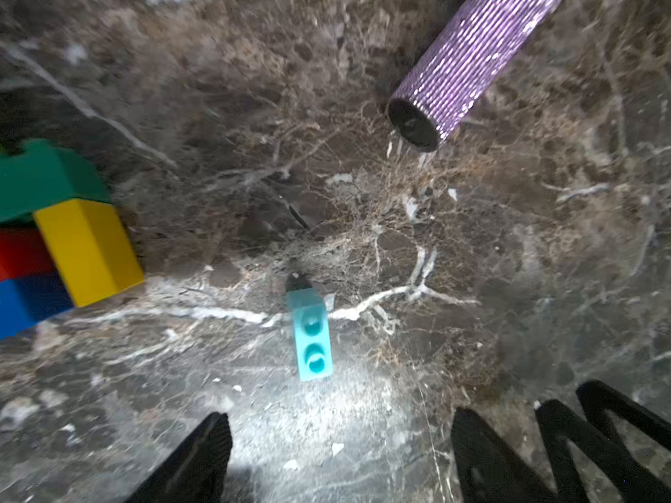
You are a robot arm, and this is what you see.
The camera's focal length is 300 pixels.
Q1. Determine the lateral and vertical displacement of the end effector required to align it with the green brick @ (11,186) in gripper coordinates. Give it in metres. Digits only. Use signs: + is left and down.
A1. (0.122, -0.058)

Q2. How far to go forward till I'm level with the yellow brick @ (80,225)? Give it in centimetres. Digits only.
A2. 4.8

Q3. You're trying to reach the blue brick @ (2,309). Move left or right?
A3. left

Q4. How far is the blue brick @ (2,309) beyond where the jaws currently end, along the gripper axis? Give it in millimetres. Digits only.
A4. 30

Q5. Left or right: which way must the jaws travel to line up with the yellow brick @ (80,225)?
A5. left

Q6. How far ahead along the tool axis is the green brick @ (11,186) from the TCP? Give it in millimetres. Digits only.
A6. 49

